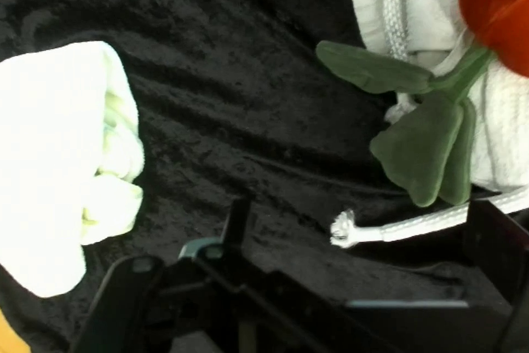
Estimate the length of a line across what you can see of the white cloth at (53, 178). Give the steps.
Real size ~ 18.8 cm
Endpoints: (11, 58), (85, 270)
Size in the image = sqrt((85 - 11)**2 + (270 - 58)**2) = 225 px
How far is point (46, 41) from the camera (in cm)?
33.4
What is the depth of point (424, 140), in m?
0.28
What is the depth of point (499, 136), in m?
0.26
